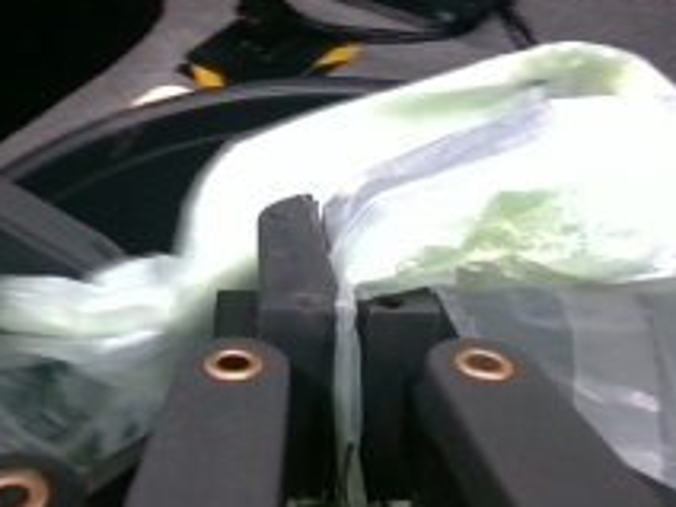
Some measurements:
Which is nearest the camera out of pixel (514, 33) and pixel (212, 116)?
[1] pixel (212, 116) [2] pixel (514, 33)
Answer: 1
Tell me the distance from the camera to pixel (4, 55).
[1] 1.37 m [2] 0.95 m
Answer: 1
How far off is pixel (113, 151) from whoever took this picture?
[1] 0.34 m [2] 0.21 m
Answer: 2
How far is pixel (470, 4) from where the picture was taken?
[1] 1.71 m [2] 1.00 m
Answer: 1
